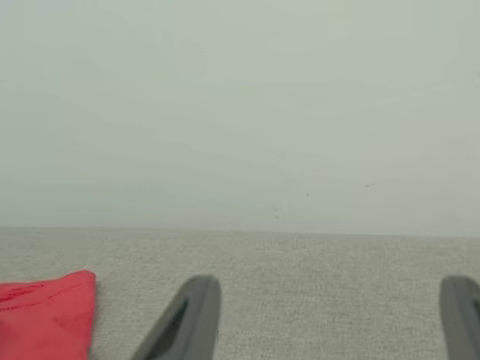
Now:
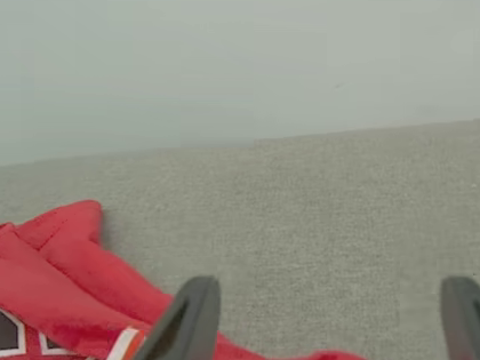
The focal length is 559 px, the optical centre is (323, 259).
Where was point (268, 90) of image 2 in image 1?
[299, 182]
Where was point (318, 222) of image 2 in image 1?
[346, 337]
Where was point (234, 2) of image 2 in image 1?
[279, 97]
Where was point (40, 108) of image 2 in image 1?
[72, 171]
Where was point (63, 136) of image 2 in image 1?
[89, 200]
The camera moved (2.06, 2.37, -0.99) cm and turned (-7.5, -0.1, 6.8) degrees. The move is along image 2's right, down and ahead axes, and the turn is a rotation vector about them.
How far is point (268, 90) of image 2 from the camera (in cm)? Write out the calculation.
Same point in image 1: (299, 182)
Lens distortion: small
Without the rotation = (299, 182) rotated by (7.5, 0.1, -6.8) degrees = (286, 109)
Parallax in y = 109 − 90 = 19 px
Pixels from centre = 109 − 259 = -150 px
Depth = (focal length × move down − pixels from centre × move ahead) ÷ parallax = (559 × 2.37 − (-150) × (-0.99)) ÷ 19 = (1324.83 − 148.5) ÷ 19 = 1176.33 ÷ 19 = 61.9 cm
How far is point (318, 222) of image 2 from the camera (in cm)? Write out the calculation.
Same point in image 1: (346, 337)
Lens distortion: small
Without the rotation = (346, 337) rotated by (7.5, 0.1, -6.8) degrees = (351, 260)
Parallax in y = 260 − 222 = 38 px
Pixels from centre = 260 − 259 = 1 px
Depth = (focal length × move down − pixels from centre × move ahead) ÷ parallax = (559 × 2.37 − 1 × (-0.99)) ÷ 38 = (1324.83 − (-0.99)) ÷ 38 = 1325.82 ÷ 38 = 34.9 cm
